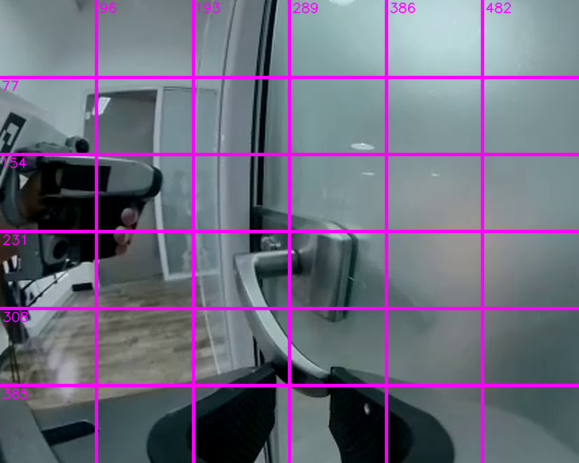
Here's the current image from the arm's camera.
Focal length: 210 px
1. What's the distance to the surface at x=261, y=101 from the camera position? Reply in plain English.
From the viewpoint of this photo, the surface at x=261, y=101 is 0.25 meters away.
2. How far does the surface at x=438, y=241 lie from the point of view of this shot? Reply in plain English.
The surface at x=438, y=241 sits 0.09 meters from the camera.
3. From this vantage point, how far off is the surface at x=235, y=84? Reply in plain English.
The z-distance from the camera to the surface at x=235, y=84 is 0.24 meters.
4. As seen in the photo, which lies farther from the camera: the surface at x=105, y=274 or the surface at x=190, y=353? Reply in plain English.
Between the surface at x=105, y=274 and the surface at x=190, y=353, the object deeper in the scene is the surface at x=105, y=274.
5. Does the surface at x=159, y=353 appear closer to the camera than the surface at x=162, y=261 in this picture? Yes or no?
Yes
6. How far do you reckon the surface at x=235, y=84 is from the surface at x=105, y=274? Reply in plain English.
The surface at x=235, y=84 and the surface at x=105, y=274 are 2.82 meters apart.
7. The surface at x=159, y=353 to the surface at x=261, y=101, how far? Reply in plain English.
As the crow flies, the surface at x=159, y=353 to the surface at x=261, y=101 is 1.65 meters.
